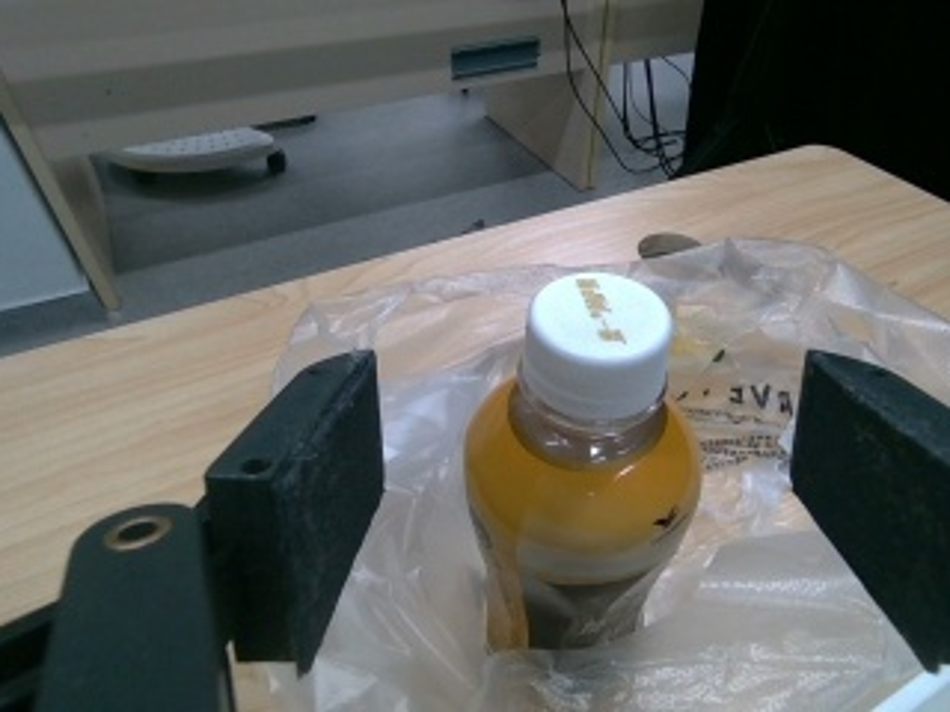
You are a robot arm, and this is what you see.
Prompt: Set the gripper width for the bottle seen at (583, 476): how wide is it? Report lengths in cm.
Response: 5.4 cm

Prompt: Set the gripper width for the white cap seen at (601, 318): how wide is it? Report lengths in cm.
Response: 2.7 cm

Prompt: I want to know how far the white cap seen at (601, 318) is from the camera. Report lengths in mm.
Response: 129 mm

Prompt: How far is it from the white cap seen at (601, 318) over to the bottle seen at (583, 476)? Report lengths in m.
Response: 0.034 m

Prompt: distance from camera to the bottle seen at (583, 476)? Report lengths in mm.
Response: 138 mm

